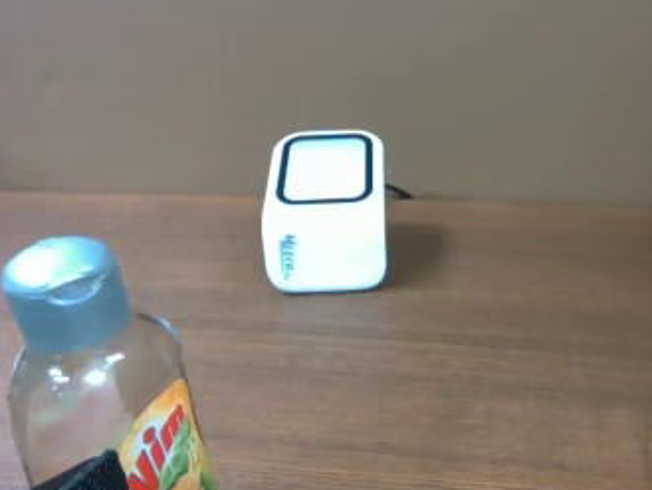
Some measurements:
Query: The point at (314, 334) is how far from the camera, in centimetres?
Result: roughly 44.4 cm
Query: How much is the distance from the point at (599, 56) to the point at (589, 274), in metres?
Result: roughly 0.195 m
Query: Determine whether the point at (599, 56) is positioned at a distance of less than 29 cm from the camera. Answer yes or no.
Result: no
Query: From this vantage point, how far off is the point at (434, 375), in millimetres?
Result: roughly 388 mm
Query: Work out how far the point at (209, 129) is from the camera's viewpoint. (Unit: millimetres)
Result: roughly 660 mm
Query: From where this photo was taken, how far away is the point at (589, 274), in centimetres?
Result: roughly 47.2 cm
